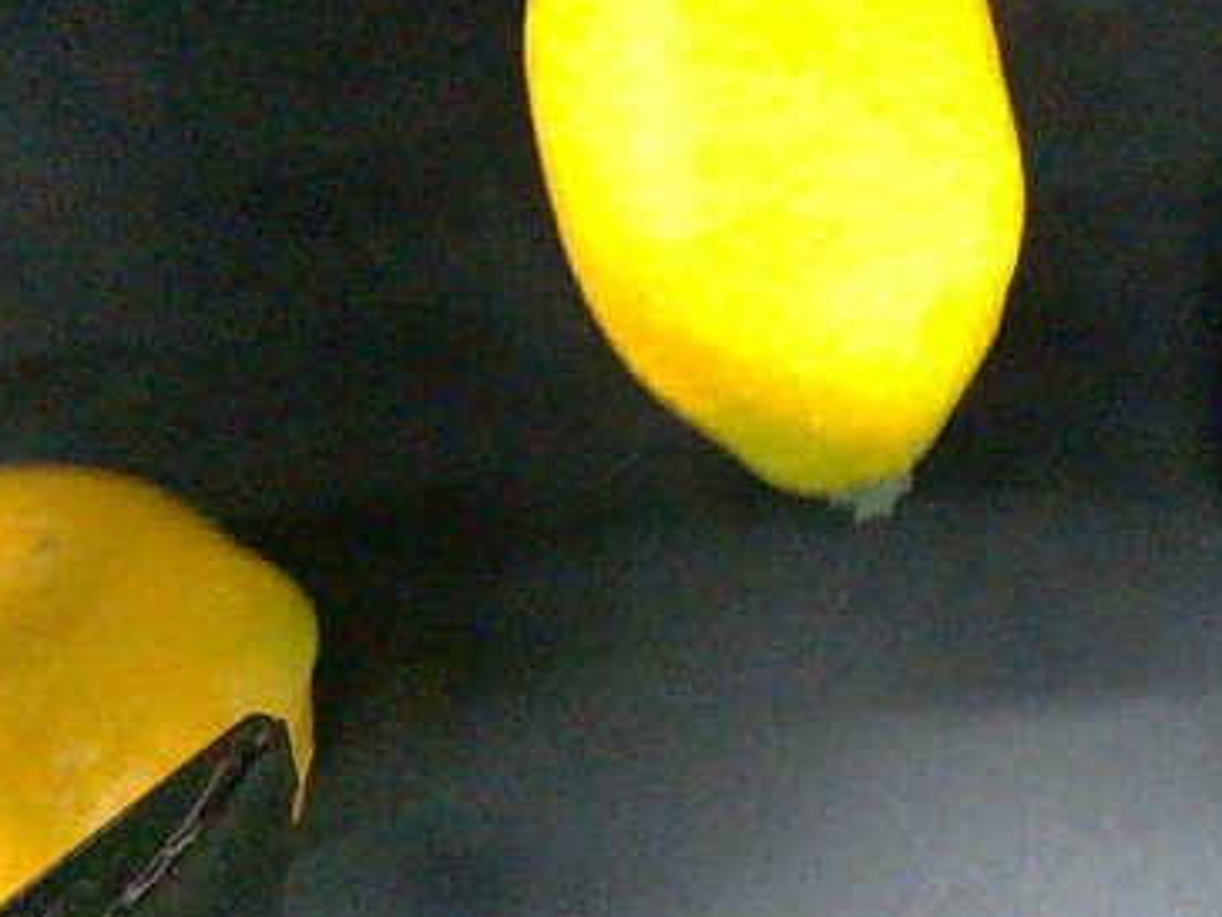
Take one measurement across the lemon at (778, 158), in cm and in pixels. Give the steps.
Real span ≈ 5.1 cm
Edges: (552, 207), (1012, 109)
Span in pixels = √((1012 − 552)² + (207 − 109)²) = 470 px
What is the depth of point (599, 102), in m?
0.139
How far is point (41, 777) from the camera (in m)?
0.129
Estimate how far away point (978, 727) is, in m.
0.183
